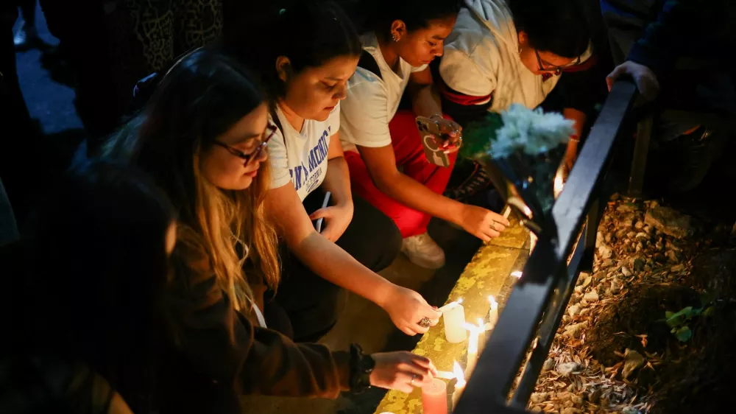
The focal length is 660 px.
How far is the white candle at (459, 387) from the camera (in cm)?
225.4
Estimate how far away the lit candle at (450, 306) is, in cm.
244.3
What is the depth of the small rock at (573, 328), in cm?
244.9
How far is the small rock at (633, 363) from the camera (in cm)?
222.3
